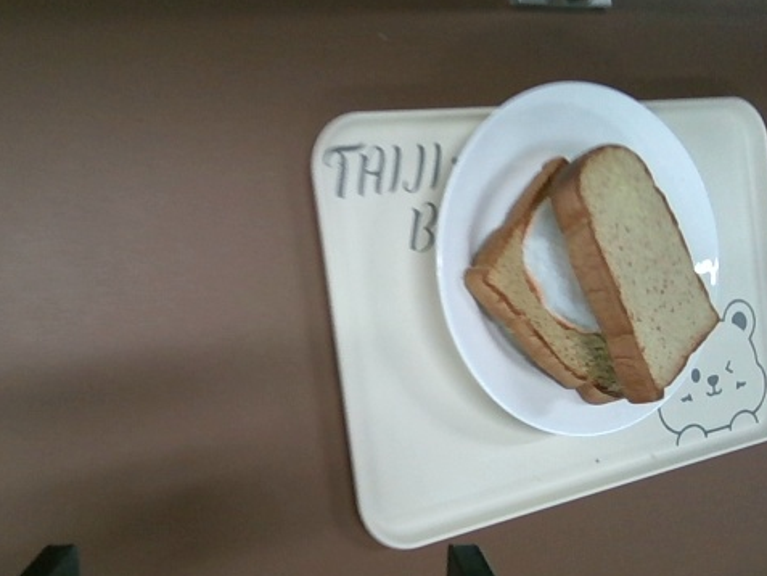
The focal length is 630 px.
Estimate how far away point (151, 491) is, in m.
0.343
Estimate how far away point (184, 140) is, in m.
0.348
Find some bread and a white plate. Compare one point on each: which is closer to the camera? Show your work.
Bread: at (647, 295), depth ≈ 36.4 cm
White plate: at (561, 118), depth ≈ 41.2 cm
Depths: 36.4 < 41.2
Closer: bread
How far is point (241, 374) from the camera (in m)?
0.359
